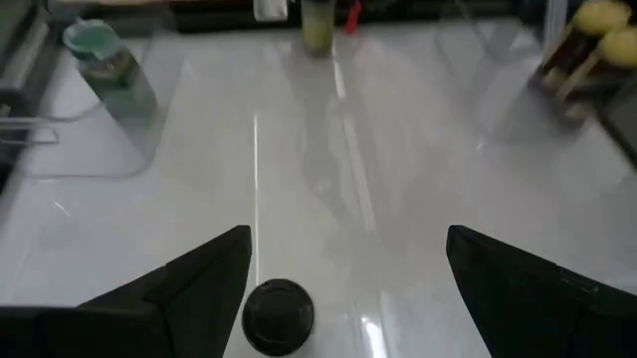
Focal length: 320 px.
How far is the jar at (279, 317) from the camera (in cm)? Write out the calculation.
Physical size: about 4.3 cm
Opposite edges: (242, 317), (314, 317)
Apparent size = 314 - 242 = 72 px
Distance from the camera = focal length * physical size / apparent size = 320 * 4.3 / 72 = 19.1 cm
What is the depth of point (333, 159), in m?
0.382
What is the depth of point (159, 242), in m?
0.322
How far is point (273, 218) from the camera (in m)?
0.340
